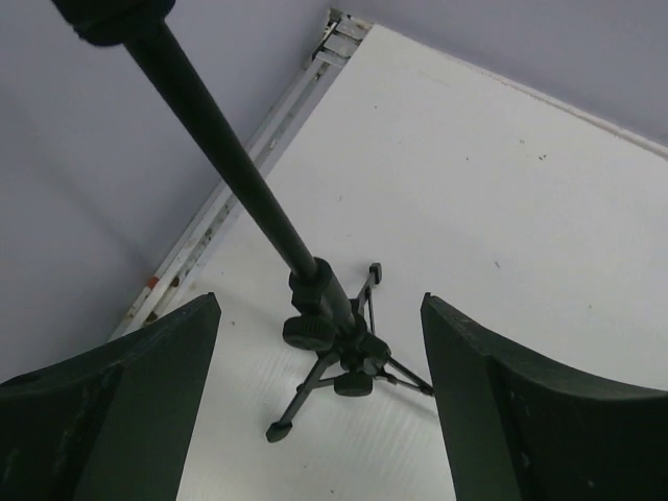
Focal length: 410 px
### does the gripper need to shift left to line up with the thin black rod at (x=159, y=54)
yep

